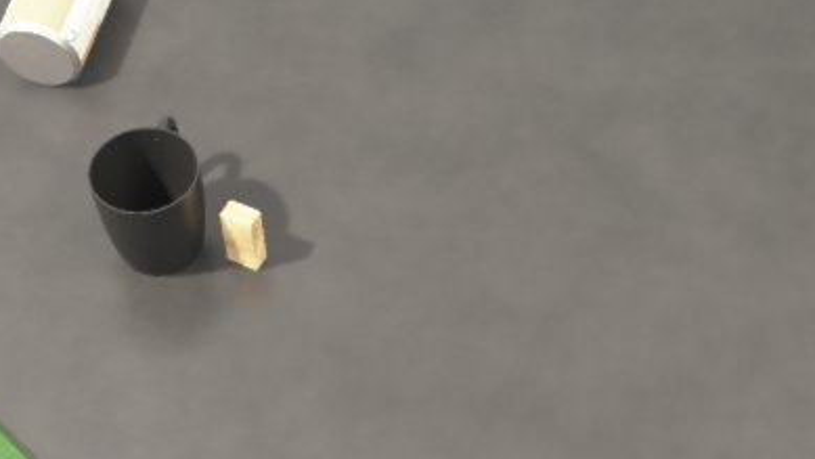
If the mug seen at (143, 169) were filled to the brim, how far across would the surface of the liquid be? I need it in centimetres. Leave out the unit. 7.2
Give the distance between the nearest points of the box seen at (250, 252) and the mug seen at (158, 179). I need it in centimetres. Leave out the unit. 1.4
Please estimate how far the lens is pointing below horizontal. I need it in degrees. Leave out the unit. 53
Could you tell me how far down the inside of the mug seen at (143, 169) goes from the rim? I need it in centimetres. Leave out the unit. 7.9
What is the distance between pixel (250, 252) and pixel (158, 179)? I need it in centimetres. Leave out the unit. 9.0
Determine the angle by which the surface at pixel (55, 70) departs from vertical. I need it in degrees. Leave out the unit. 0
